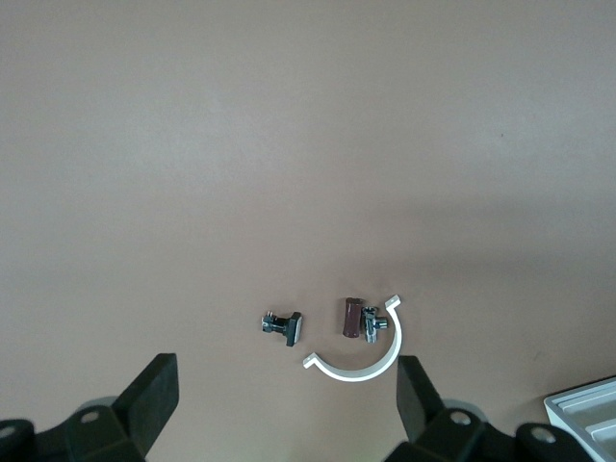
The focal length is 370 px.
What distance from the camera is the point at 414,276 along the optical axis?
622mm

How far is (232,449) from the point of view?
0.690m

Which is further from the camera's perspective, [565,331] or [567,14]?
[565,331]

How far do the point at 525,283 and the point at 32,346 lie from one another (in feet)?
2.853

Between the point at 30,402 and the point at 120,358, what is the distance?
20.0 centimetres

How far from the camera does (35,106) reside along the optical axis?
23.28 inches

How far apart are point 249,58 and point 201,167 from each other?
186 mm

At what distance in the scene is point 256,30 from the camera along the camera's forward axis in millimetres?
562

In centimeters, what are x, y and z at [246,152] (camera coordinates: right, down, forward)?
(-10.2, -13.2, 59.5)

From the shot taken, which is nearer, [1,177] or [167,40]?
[167,40]

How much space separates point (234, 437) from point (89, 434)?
2.220ft

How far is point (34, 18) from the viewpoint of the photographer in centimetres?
56.8

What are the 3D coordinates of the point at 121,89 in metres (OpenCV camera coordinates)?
(-0.298, -0.229, 0.584)

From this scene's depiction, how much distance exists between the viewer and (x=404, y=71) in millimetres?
566

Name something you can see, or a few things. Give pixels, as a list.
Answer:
- white half-ring (363, 374)

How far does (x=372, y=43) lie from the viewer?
56.0cm

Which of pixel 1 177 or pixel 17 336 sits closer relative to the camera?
pixel 1 177

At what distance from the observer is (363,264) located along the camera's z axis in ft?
2.039
